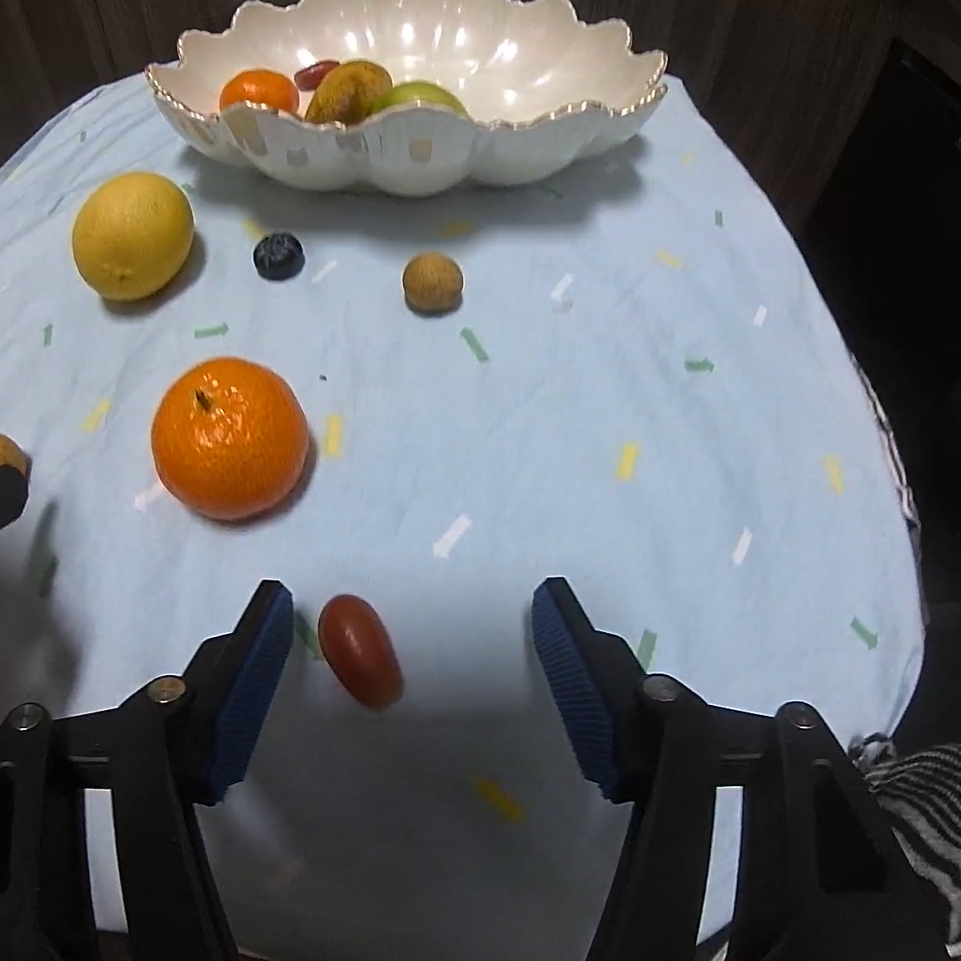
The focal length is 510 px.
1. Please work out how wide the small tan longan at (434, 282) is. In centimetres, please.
2.2 cm
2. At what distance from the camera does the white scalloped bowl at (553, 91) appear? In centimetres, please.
25.8 cm
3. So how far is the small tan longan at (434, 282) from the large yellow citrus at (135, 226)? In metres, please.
0.119 m
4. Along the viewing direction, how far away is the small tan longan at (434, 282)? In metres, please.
0.175 m
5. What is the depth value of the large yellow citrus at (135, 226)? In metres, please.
0.163 m
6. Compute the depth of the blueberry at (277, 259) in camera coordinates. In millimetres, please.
191 mm
